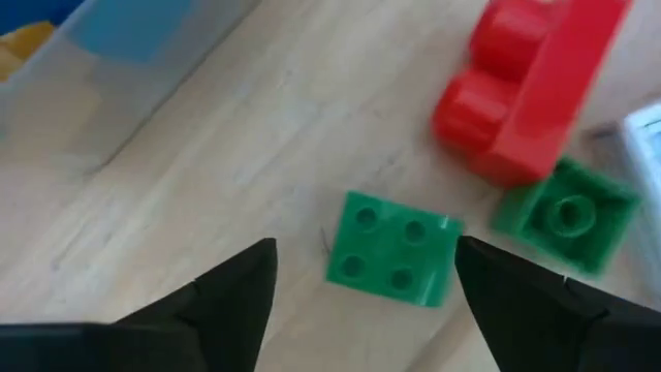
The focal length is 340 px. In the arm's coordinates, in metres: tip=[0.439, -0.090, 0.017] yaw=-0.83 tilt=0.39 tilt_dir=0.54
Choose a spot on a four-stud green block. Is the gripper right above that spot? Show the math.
Four-stud green block: at (394, 248)
Going straight down, the gripper lands at: (363, 246)
Error right in the image ≈ 0.011 m
Error up in the image ≈ 0.000 m
Image right, in the arm's axes = (cos(yaw), sin(yaw)) = (cos(-0.83), sin(-0.83)) = (0.675, -0.738)
Image up, in the arm's axes = (-sin(yaw), cos(yaw)) = (0.738, 0.675)
Move = error right × image right + error up × image up = 0.011 × (0.675, -0.738) + 0.000 × (0.738, 0.675) = (0.007, -0.008) m
Target = tip + move = (0.439, -0.090) + (0.007, -0.008) = (0.446, -0.098) m
Distance to move = √(0.007² + (-0.008)²) = 0.011 m
Lined up (within 0.02 m)? 0.011 < 0.02, so yes
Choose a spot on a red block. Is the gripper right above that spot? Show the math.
Red block: at (522, 88)
Going straight down, the gripper lands at: (363, 246)
Error right in the image ≈ 0.044 m
Error up in the image ≈ 0.048 m
Image right, in the arm's axes = (cos(yaw), sin(yaw)) = (cos(-0.83), sin(-0.83)) = (0.675, -0.738)
Image up, in the arm's axes = (-sin(yaw), cos(yaw)) = (0.738, 0.675)
Move = error right × image right + error up × image up = 0.044 × (0.675, -0.738) + 0.048 × (0.738, 0.675) = (0.065, 0.000) m
Target = tip + move = (0.439, -0.090) + (0.065, 0.000) = (0.504, -0.090) m
Distance to move = √(0.065² + 0.000²) = 0.065 m
Lined up (within 0.02 m)? 0.065 ≥ 0.02, so no
